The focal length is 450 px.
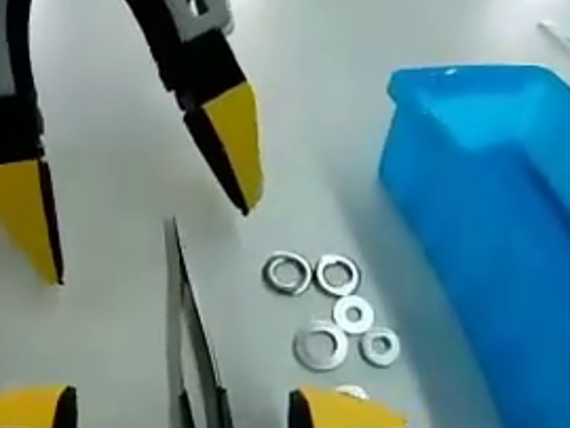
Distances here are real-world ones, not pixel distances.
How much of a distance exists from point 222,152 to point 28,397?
0.105 metres

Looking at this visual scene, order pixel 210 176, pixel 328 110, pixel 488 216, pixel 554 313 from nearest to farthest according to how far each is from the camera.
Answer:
pixel 554 313 → pixel 488 216 → pixel 210 176 → pixel 328 110

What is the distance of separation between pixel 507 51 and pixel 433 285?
0.874 ft

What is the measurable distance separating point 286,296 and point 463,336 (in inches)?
2.90

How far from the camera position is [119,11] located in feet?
0.992

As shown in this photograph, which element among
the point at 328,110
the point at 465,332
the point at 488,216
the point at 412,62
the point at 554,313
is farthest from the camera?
the point at 412,62

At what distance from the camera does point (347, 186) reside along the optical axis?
0.678ft

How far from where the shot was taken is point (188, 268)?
16.7cm

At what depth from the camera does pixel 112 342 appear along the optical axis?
5.62 inches

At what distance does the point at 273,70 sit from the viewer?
10.38 inches

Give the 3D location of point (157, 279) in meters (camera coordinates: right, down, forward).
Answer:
(-0.048, 0.025, 0.162)

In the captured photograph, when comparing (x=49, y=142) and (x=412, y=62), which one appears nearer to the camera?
(x=49, y=142)

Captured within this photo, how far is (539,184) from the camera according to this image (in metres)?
0.224

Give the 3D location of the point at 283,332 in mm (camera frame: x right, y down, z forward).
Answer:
(1, 42, 156)

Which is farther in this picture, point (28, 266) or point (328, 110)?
point (328, 110)

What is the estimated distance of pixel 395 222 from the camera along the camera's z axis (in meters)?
0.196

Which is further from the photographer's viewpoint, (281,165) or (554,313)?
(281,165)

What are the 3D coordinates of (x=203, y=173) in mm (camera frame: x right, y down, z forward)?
(-37, -18, 201)

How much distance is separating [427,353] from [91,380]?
12.1 cm

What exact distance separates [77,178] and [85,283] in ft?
0.191

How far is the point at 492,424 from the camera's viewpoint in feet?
0.461

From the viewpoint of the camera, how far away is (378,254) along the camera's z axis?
0.184 meters

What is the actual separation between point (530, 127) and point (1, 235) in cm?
28.1
